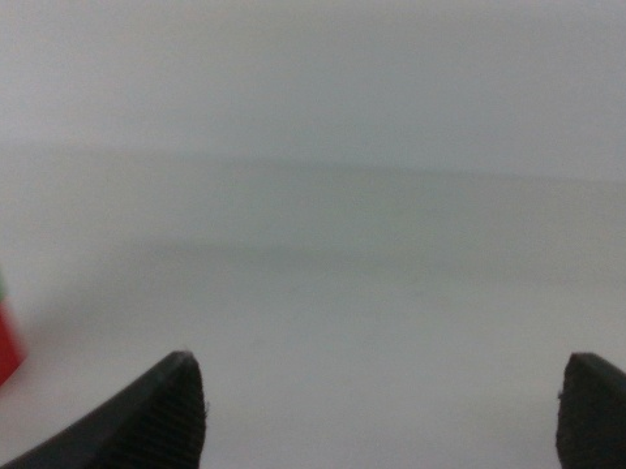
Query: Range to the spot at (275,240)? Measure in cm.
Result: 54.0
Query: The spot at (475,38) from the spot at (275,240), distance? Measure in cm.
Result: 27.7
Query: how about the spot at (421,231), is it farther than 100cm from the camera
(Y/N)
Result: N.
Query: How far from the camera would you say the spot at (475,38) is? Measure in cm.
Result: 56.8
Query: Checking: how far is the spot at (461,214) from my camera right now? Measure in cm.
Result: 57.5
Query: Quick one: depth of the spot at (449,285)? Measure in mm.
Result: 479
